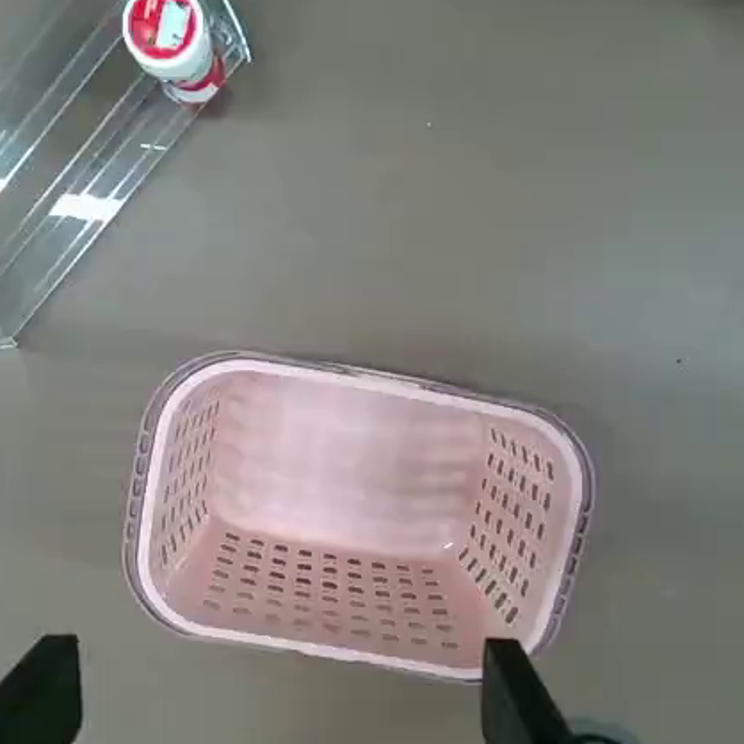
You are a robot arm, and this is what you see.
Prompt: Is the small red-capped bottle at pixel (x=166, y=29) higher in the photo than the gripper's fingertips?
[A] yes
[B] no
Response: A

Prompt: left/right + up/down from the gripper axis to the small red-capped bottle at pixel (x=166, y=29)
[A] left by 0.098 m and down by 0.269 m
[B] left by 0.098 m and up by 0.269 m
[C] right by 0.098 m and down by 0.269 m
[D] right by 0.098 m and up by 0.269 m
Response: B

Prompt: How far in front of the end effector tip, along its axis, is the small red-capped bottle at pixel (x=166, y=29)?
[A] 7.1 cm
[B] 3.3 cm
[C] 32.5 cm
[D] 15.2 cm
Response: C

